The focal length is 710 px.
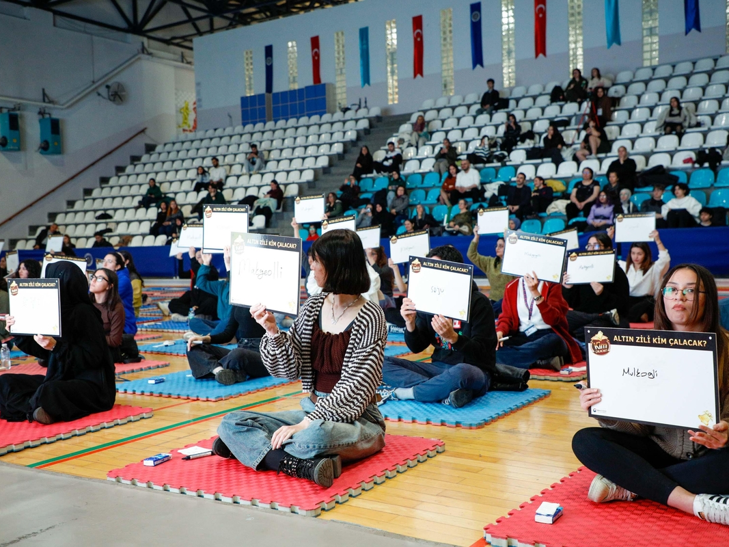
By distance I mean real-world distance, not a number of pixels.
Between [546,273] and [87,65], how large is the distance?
65.8 feet

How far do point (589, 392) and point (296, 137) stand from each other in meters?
17.6

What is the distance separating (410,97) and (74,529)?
18.0 metres

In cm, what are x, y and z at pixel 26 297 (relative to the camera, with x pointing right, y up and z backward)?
(-221, -15, -460)

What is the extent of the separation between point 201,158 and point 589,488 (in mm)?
19012

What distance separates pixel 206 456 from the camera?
3.78 metres

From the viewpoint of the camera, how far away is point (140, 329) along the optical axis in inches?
384

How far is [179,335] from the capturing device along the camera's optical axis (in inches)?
355

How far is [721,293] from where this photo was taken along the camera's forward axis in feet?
31.1

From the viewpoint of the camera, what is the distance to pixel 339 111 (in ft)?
68.1

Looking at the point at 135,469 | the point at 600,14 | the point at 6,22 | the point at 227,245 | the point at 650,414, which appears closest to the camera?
the point at 650,414

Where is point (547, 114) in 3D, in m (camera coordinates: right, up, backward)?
(3.97, 3.44, -15.32)

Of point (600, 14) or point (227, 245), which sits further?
point (600, 14)

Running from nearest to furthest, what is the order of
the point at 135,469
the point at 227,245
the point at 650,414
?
the point at 650,414, the point at 135,469, the point at 227,245

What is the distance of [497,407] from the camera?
485 centimetres

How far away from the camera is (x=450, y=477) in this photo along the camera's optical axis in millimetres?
3466

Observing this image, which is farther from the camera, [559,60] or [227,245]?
[559,60]

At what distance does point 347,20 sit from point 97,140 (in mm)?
8809

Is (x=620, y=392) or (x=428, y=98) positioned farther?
(x=428, y=98)

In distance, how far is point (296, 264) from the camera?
3.72 metres

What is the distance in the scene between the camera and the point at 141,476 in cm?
345

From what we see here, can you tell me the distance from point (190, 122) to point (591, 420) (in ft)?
76.6

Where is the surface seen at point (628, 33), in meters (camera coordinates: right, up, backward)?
(6.15, 5.59, -16.46)
